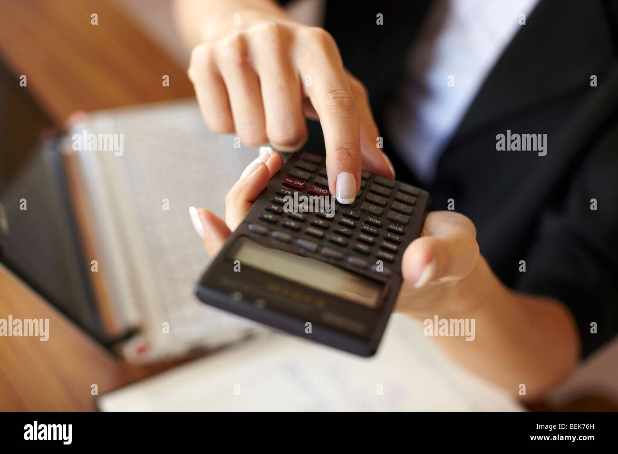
The distance from the camera to the calculator display screen at <308, 271> is 27cm.
The distance of the calculator display screen at <308, 271> from the black calculator at <319, 258> is about 1cm.
The photo places the black calculator at <319, 258> at a depth of 28cm.
Looking through the camera, the point at <300, 316> is about 26cm away.
The point at <300, 316> and the point at <257, 260> sit about 3cm from each other.
Relative to the camera, the point at <252, 36> sits at a depth of 35cm.
Measured from the camera, the point at <348, 228> is 30cm away.
